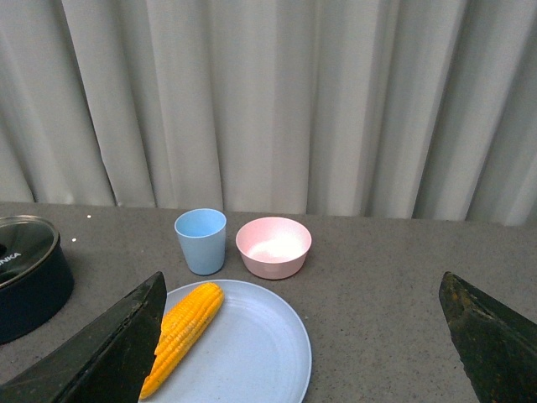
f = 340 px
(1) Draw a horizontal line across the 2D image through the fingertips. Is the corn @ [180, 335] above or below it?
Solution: below
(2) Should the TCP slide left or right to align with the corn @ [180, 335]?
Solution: left
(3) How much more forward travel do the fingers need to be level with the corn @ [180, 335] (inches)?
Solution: 7.0 inches
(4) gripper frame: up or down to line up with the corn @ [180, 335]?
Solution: down
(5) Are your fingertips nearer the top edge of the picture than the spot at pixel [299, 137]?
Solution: no
